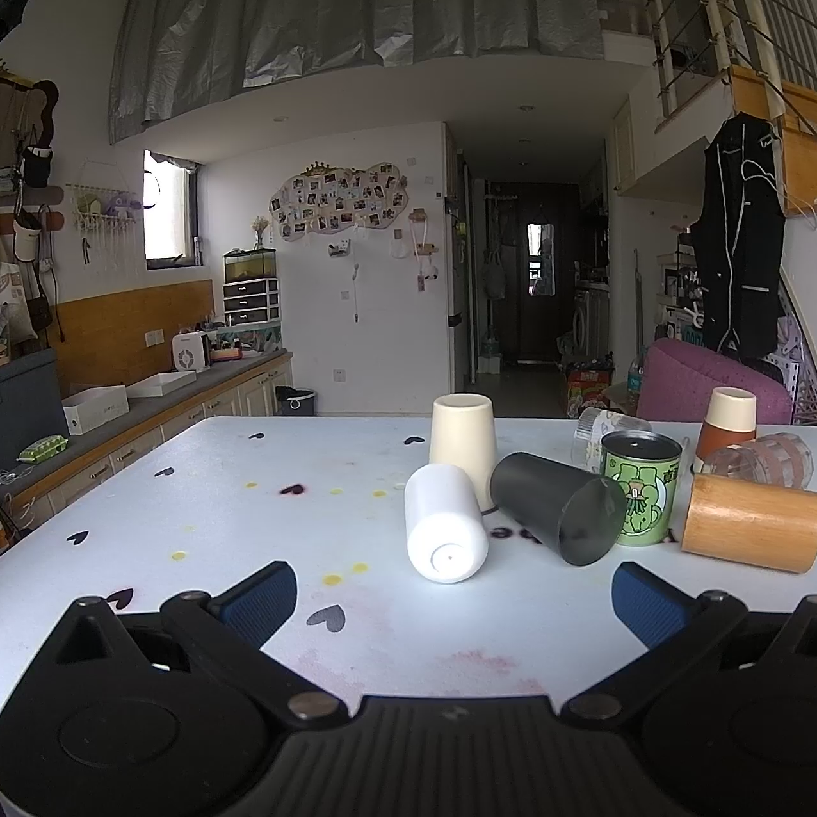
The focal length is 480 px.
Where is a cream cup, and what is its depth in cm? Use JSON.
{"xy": [462, 436], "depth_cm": 41.6}
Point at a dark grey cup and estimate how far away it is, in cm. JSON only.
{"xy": [556, 508], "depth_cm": 33.5}
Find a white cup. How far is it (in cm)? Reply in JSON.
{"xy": [446, 524], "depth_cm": 32.1}
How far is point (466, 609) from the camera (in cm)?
31.2
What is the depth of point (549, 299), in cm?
433.1
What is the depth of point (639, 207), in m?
2.227
